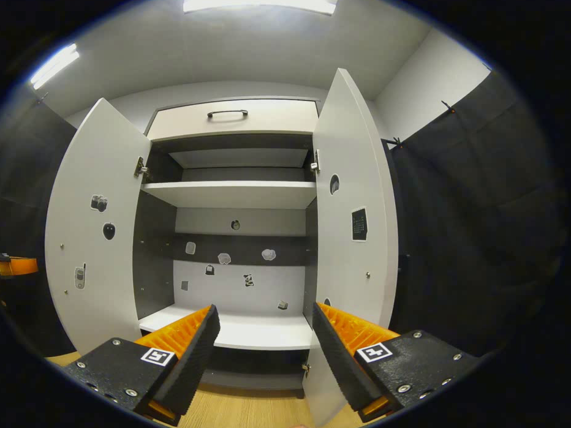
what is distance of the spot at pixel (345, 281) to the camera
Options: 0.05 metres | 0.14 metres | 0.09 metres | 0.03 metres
0.09 metres
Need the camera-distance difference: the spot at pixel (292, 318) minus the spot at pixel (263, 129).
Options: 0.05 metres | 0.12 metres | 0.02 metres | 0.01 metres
0.05 metres
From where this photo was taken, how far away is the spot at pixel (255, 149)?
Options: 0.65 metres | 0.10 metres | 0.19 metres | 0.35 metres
0.19 metres
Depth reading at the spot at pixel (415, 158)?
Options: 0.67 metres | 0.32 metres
0.32 metres
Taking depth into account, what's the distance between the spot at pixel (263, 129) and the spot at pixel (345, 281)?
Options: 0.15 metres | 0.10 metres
0.15 metres
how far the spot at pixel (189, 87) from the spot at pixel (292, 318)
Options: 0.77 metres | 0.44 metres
0.77 metres
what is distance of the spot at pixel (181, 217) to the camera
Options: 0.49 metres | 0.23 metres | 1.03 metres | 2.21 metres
0.23 metres
